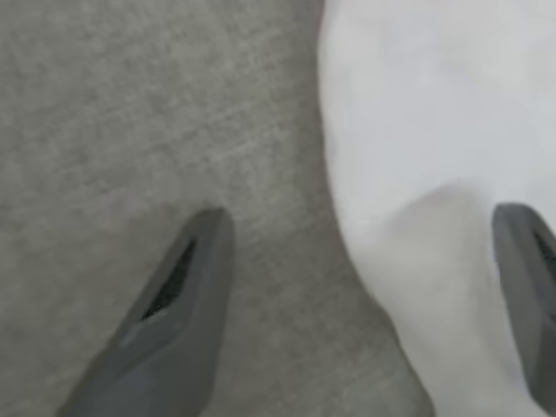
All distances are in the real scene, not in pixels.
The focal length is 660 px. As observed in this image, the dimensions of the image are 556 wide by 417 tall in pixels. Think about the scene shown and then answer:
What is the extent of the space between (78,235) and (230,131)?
37 millimetres

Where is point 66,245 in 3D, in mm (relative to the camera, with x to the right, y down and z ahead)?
(-42, 7, 141)

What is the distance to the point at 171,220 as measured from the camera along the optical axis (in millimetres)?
143

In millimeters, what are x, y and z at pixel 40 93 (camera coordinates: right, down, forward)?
(-49, -24, 143)

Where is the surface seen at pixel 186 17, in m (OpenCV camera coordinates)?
(-0.020, -0.043, 0.149)

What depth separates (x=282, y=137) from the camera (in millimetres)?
148

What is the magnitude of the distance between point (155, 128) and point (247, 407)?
0.200 feet

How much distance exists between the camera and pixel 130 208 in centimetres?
14.3

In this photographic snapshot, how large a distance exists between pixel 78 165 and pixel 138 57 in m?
0.026

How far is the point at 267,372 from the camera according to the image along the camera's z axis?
0.143 m

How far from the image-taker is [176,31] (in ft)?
0.486

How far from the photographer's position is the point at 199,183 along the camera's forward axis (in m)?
0.145

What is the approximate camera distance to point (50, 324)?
139mm

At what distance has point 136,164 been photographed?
144 millimetres

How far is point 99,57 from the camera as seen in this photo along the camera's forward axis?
145mm
